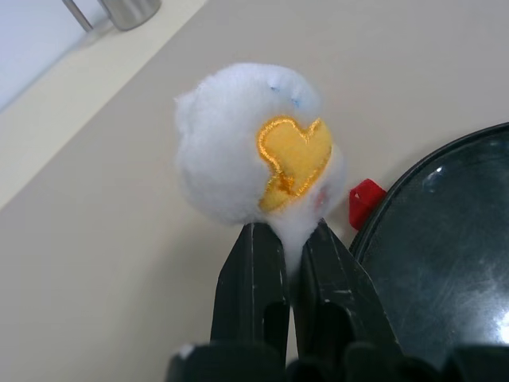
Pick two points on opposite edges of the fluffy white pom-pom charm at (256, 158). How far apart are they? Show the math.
True size ≈ 4.5 cm
Opposite edges: (213, 218), (311, 85)
Size in pixels = √((311 − 213)² + (218 − 85)²) = 165 px
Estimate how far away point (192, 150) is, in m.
0.078
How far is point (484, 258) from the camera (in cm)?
13.8
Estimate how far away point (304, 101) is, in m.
0.082
